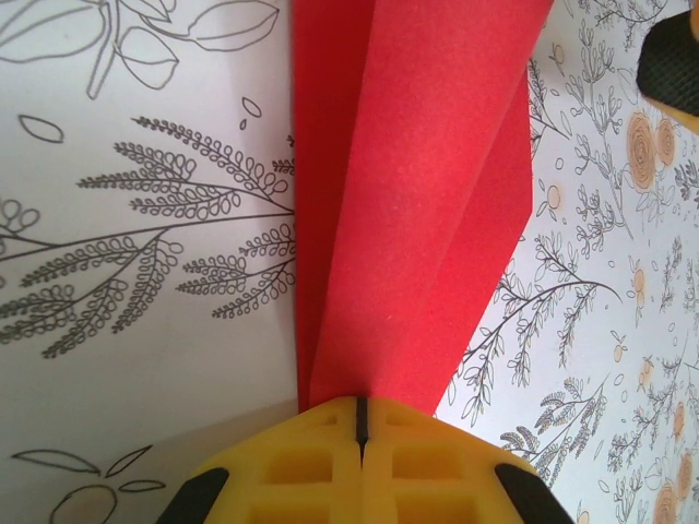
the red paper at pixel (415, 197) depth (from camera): 7.5 cm
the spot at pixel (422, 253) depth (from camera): 8.0 cm
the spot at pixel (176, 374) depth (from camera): 7.4 cm
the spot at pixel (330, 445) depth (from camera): 7.0 cm
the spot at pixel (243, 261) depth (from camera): 8.1 cm
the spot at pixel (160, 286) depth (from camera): 7.2 cm
